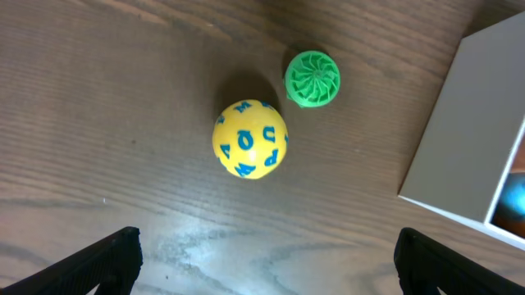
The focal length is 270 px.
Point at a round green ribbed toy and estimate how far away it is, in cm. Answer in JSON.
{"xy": [312, 76], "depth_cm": 23.9}
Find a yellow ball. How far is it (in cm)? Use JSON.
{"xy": [250, 132], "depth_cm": 20.0}
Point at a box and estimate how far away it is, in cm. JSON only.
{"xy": [467, 150], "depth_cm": 21.8}
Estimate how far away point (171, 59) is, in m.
0.25
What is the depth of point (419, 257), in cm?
8.1
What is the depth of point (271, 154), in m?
0.21
